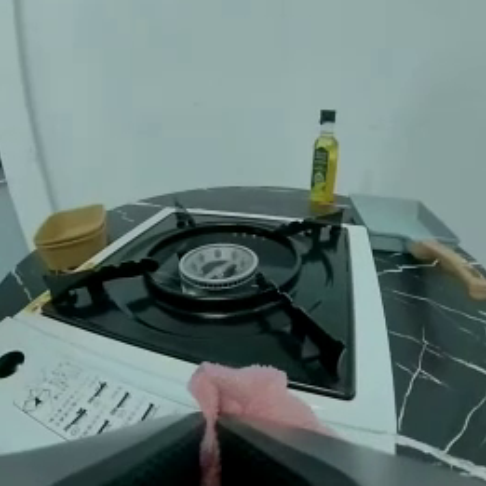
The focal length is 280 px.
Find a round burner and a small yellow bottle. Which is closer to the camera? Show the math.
Round burner: pixel (215, 265), depth ≈ 25.5 cm
Small yellow bottle: pixel (323, 179), depth ≈ 60.9 cm
Compare the depths: 25.5 < 60.9
Answer: round burner
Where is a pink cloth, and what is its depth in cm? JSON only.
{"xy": [256, 391], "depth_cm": 11.1}
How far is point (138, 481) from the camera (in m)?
0.066
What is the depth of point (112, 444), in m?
0.077
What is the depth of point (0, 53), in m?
0.532
